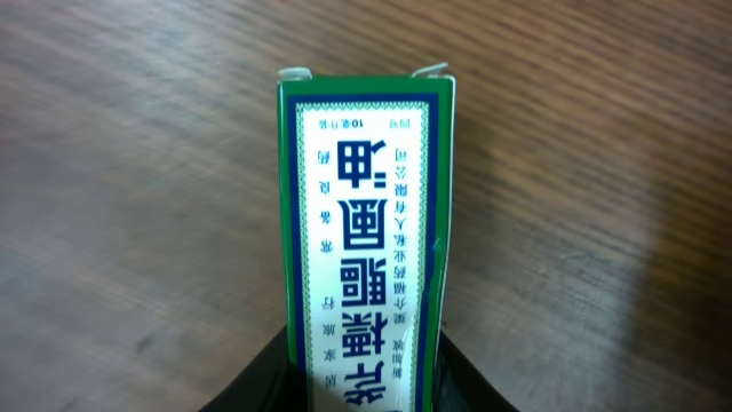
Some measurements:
**Camera-to-point at [25, 294] range in inches? Reply in plain English.**
The point at [25, 294] is at a depth of 4.2 in.

**Distance of the point at [105, 159] relative to the point at [66, 123] in inches? Reply in plain English.**
Going straight from the point at [66, 123] to the point at [105, 159] covers 0.6 in.

**Say the depth of the point at [275, 161]. Use inches. Reply in plain English.**
Relative to the camera, the point at [275, 161] sits at a depth of 3.9 in.

**What depth does the camera see the point at [667, 229] at in inches? Reply in plain English.**
Measured from the camera, the point at [667, 229] is 3.8 in away.

**camera to the point at [54, 252] distance pls
Use inches. Reply in plain English.**
The point at [54, 252] has a depth from the camera of 4.1 in.

**distance the point at [311, 33] and the point at [54, 252]
Use inches. Reply in plain English.**
The vector from the point at [311, 33] to the point at [54, 252] has a length of 3.7 in.

**Compute the depth of the point at [105, 159] in camera coordinates. Use inches. Reply in plain English.**
The camera sees the point at [105, 159] at a depth of 3.9 in.

